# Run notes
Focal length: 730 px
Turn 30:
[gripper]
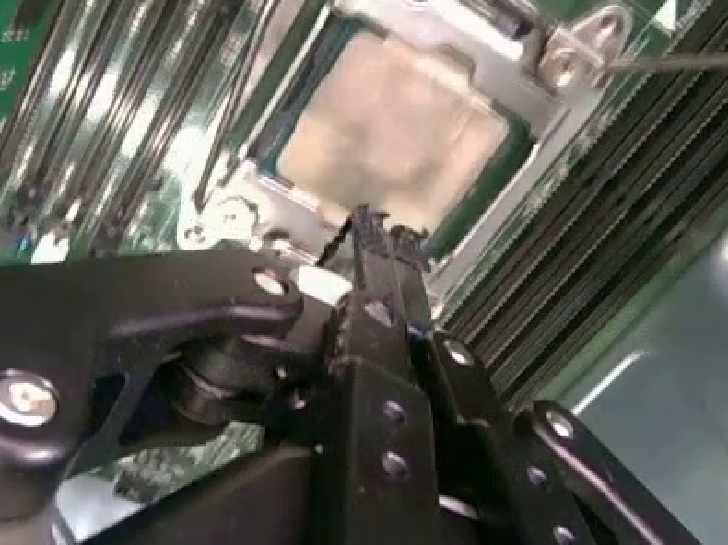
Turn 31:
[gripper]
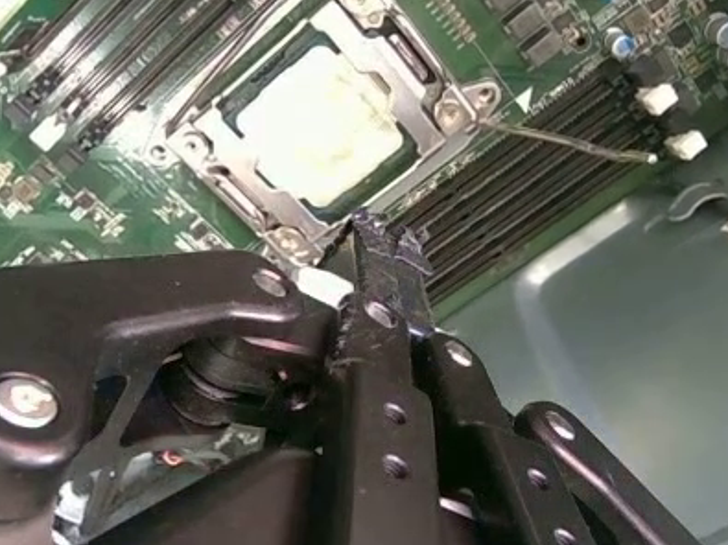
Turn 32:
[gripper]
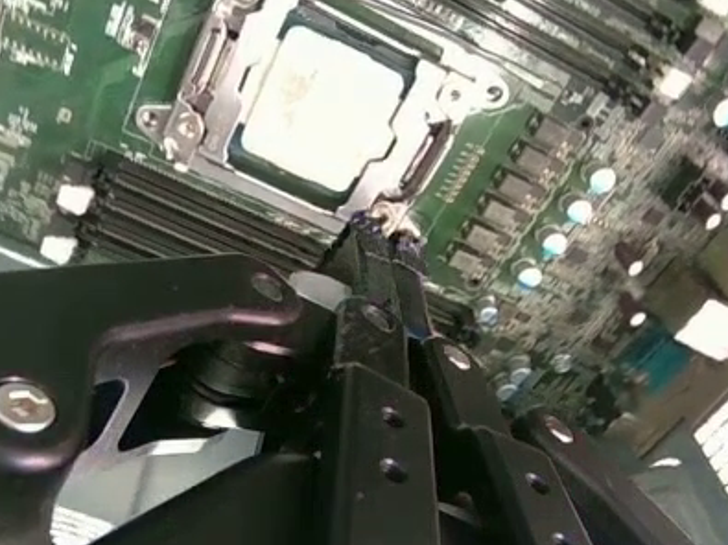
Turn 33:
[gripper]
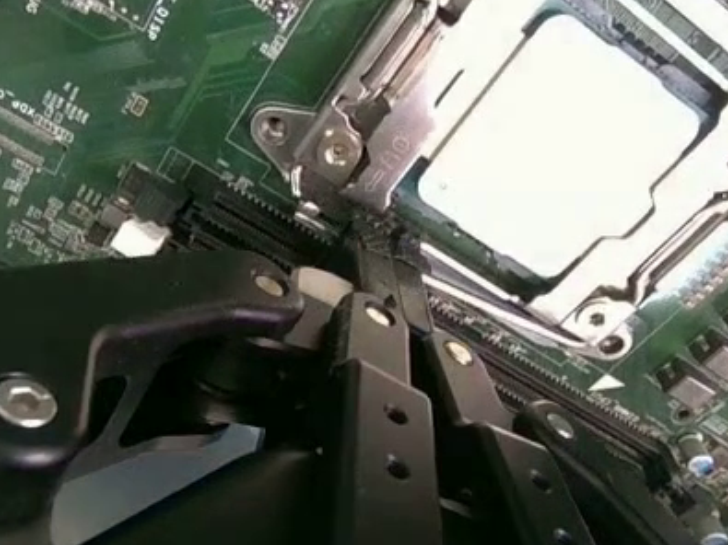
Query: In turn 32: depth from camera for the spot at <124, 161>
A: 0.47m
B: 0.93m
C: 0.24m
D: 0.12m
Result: C
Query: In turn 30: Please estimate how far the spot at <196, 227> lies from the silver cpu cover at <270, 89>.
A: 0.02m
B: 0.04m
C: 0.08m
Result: B
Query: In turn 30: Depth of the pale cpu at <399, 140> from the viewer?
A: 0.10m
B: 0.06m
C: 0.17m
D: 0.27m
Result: C
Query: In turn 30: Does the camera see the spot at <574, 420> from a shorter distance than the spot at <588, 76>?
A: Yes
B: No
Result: A
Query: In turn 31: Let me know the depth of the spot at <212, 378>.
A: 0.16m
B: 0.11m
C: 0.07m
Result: B
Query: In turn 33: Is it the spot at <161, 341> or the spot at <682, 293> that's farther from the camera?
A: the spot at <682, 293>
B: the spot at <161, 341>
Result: A
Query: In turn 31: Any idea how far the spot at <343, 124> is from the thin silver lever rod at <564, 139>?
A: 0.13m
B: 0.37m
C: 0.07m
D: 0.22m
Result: C
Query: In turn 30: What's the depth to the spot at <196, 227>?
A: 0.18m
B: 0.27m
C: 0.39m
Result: A
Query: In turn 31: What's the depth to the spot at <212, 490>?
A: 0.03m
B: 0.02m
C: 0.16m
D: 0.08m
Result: D
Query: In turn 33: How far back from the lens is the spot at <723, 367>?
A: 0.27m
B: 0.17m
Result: B
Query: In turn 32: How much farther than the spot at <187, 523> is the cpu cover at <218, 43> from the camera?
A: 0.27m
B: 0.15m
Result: B
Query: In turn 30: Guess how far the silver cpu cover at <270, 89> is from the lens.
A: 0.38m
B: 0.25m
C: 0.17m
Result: C
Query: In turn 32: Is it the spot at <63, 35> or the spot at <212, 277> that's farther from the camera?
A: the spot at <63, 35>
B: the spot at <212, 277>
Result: A
